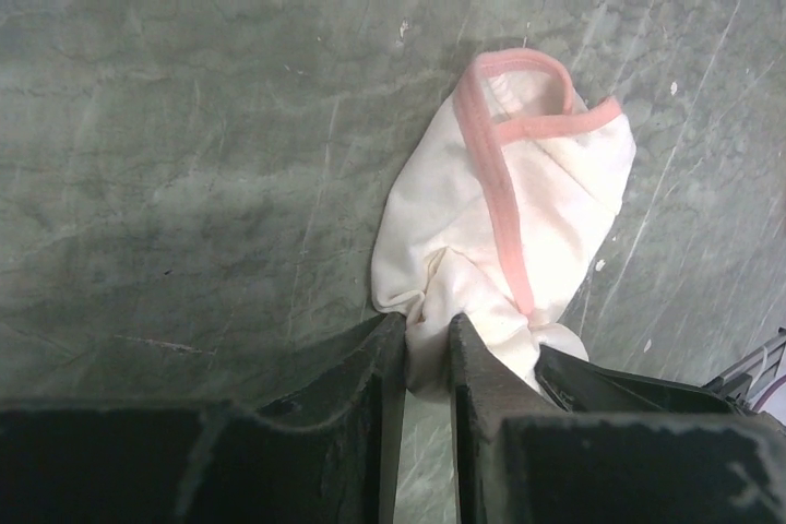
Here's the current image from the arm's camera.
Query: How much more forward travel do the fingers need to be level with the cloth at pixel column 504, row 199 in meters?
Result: 0.031
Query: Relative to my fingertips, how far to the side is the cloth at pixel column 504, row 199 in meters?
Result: 0.024 to the right
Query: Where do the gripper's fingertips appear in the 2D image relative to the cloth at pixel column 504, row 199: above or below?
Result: below
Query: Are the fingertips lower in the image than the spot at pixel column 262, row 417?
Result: no
